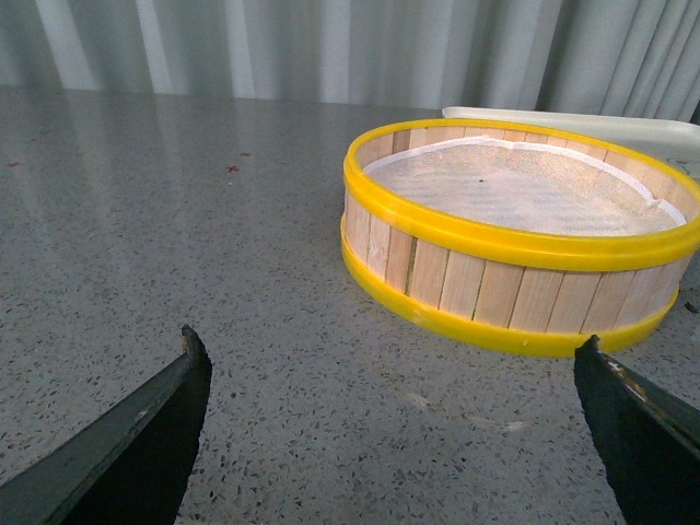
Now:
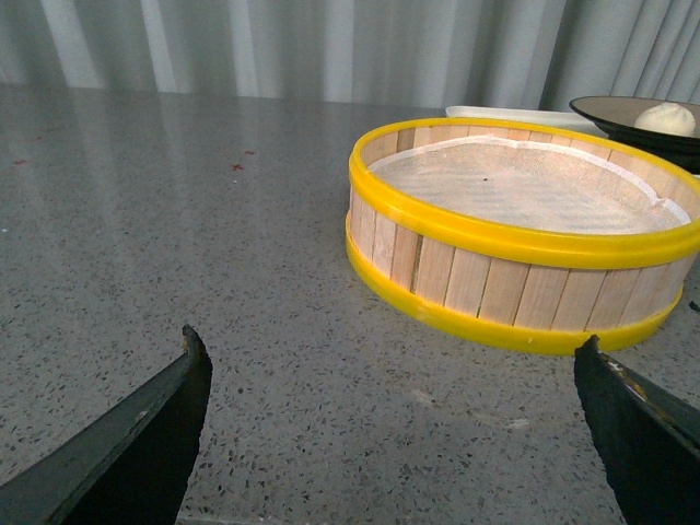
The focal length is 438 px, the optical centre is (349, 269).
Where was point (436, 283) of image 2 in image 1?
[431, 286]
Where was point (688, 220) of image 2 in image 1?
[684, 221]
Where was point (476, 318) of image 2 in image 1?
[471, 321]
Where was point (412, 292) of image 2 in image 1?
[407, 295]
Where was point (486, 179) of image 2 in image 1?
[481, 181]
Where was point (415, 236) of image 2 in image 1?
[409, 239]
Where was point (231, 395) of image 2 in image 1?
[224, 400]
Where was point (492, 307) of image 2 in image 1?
[487, 310]
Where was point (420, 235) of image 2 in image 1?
[414, 237]
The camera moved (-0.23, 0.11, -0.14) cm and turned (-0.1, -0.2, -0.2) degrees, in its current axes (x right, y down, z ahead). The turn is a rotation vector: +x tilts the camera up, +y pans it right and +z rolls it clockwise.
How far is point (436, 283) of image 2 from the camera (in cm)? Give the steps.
Match in image 1: (431, 286)
Lens distortion: small
Without the rotation = (431, 286) rotated by (0.1, 0.2, 0.2) degrees = (433, 286)
Shift in x = 433 - 436 = -3 px, too small to triangulate
Estimated depth ~ 22.4 cm
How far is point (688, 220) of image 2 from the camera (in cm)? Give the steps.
Match in image 1: (684, 221)
Lens distortion: small
Without the rotation = (684, 221) rotated by (0.1, 0.2, 0.2) degrees = (687, 221)
Shift in x = 687 - 688 = -1 px, too small to triangulate
Estimated depth ~ 25.8 cm
